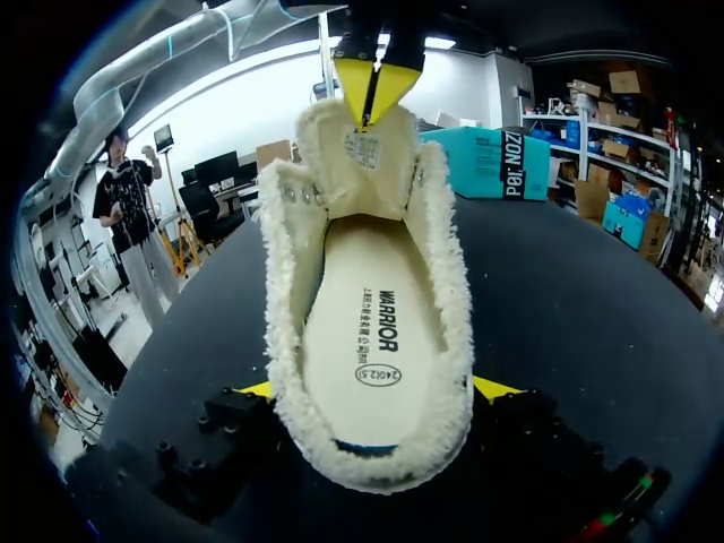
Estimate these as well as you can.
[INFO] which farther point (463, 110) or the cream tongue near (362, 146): point (463, 110)
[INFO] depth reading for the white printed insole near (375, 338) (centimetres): 10
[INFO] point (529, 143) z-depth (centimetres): 34
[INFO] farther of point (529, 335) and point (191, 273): point (191, 273)
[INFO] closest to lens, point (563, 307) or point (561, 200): point (563, 307)
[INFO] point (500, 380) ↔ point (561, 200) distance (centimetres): 306
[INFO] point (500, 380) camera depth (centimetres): 11
